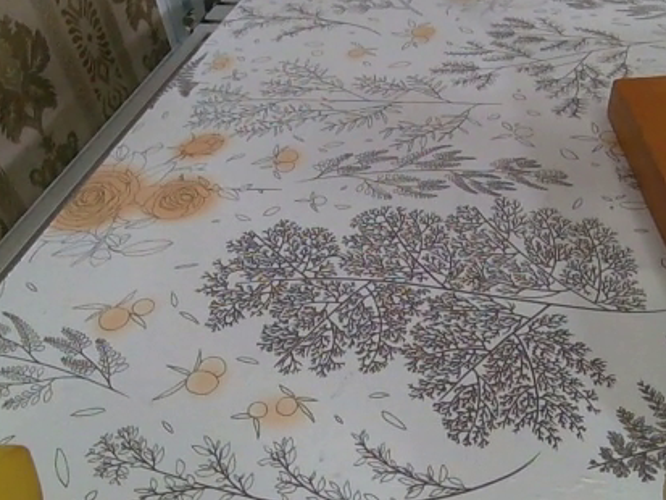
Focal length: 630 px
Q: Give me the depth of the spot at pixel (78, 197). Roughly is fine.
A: approx. 29 cm
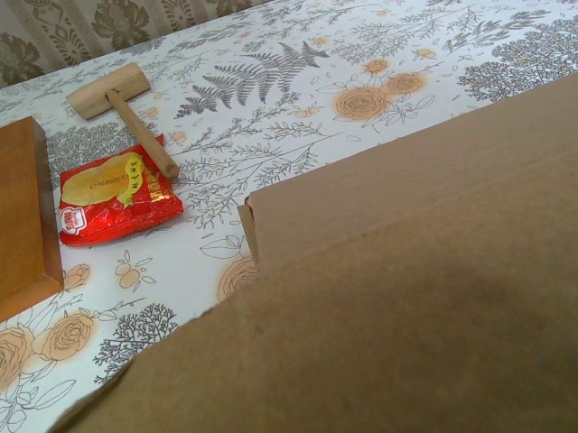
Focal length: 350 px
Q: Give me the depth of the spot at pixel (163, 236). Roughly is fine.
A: approx. 23 cm
